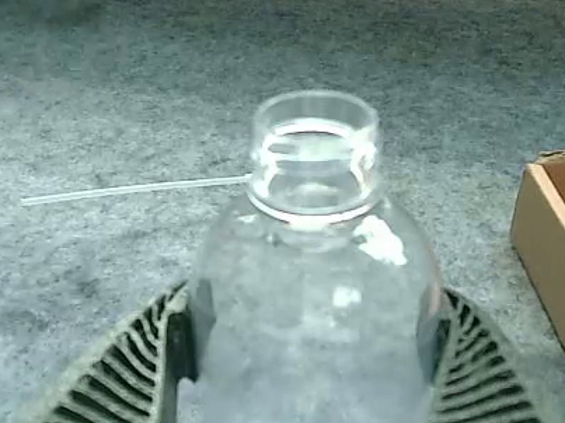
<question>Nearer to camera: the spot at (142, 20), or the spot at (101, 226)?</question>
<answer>The spot at (101, 226)</answer>
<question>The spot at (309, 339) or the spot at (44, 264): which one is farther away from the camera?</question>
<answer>The spot at (44, 264)</answer>
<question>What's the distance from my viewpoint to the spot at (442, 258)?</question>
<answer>25.7 centimeters</answer>
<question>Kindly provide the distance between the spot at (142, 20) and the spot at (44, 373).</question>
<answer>25.0 centimeters</answer>
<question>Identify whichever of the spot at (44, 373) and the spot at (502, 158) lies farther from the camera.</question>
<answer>The spot at (502, 158)</answer>
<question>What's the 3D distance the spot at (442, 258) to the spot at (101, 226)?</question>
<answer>14.5 centimeters</answer>
